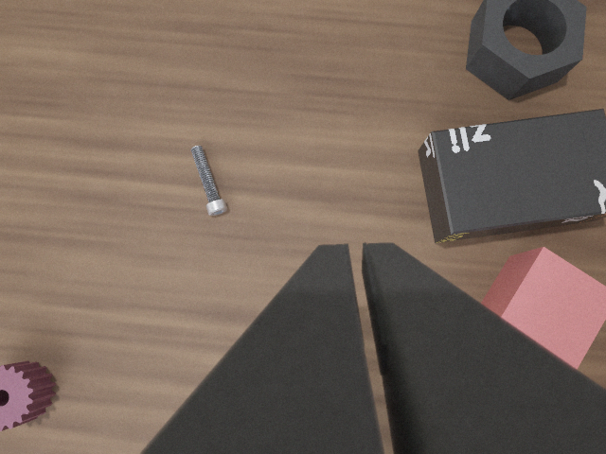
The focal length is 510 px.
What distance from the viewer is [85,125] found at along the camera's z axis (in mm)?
213

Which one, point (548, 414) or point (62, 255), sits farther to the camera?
point (62, 255)

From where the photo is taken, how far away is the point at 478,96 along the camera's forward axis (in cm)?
21.4

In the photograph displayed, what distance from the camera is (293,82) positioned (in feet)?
0.71

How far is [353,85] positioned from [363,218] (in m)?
0.06

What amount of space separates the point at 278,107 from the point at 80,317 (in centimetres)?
11.5

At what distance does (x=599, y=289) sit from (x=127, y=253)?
6.80 inches

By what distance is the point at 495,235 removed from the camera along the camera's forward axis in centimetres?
20.5

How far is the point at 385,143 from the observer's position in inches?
8.31

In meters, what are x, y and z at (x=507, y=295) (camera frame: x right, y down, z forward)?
(0.071, 0.024, 0.177)

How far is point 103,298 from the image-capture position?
20.1cm

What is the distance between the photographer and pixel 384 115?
0.699 feet

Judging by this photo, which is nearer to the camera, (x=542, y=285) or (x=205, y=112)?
(x=542, y=285)

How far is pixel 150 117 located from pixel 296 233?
0.256ft

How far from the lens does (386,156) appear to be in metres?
0.21

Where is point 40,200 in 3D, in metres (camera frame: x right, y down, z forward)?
(-0.106, -0.011, 0.207)

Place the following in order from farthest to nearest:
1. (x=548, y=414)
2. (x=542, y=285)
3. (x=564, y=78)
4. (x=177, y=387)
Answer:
1. (x=564, y=78)
2. (x=177, y=387)
3. (x=542, y=285)
4. (x=548, y=414)

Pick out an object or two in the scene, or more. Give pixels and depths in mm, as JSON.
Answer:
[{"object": "block", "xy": [549, 303], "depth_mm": 171}, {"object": "gear", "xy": [24, 392], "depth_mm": 179}, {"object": "bolt", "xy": [208, 183], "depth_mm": 202}, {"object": "nut", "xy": [515, 65], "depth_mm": 195}, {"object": "box", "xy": [515, 175], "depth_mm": 184}]
